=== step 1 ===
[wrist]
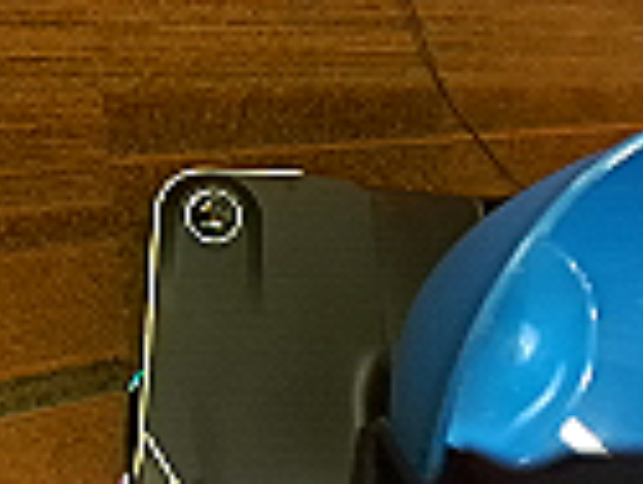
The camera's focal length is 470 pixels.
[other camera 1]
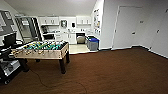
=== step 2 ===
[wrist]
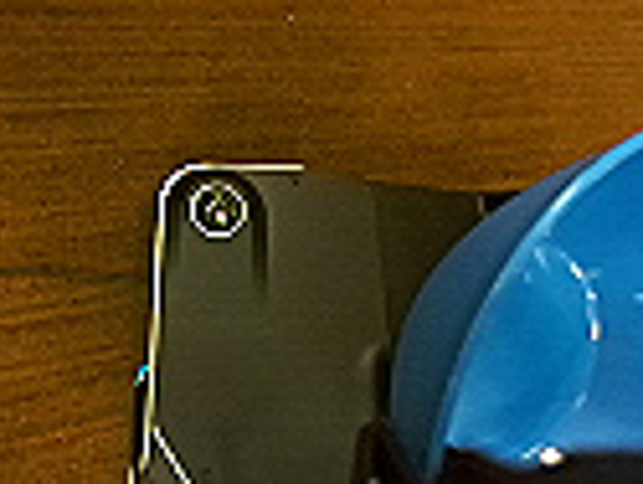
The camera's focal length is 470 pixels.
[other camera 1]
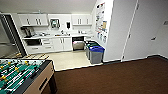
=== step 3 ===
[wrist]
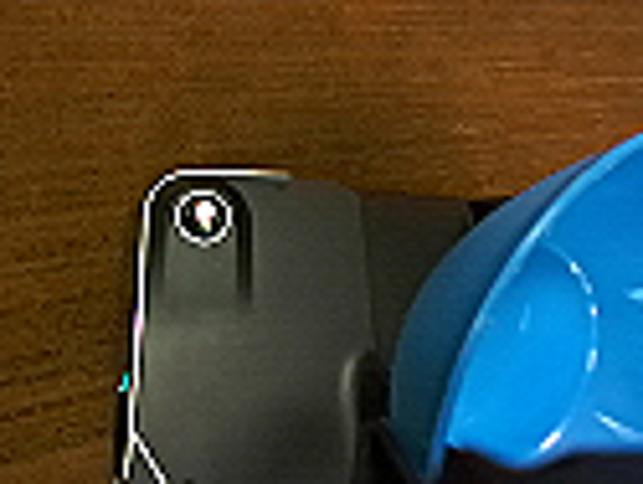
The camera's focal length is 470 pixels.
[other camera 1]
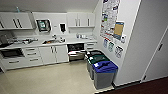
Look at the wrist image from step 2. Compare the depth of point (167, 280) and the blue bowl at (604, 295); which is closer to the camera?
The blue bowl at (604, 295) is nearer.
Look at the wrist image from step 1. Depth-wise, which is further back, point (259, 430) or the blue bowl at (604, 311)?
Point (259, 430) is the farther one.
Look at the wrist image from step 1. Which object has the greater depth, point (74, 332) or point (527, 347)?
Looks like point (74, 332).
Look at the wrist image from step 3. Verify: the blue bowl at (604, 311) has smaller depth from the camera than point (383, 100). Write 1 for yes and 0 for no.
1
